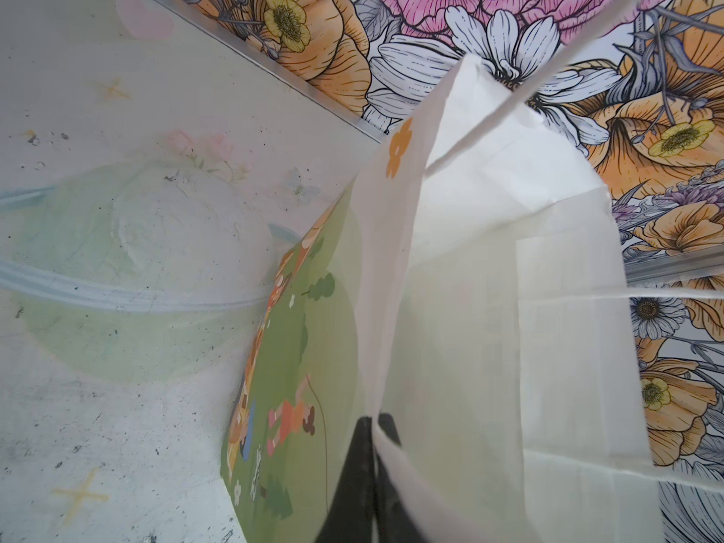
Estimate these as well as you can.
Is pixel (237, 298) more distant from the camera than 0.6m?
no
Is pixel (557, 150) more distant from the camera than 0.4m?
no
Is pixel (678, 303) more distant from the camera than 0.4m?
yes
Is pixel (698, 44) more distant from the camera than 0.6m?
no
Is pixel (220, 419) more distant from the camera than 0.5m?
no
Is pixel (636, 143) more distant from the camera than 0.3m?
yes
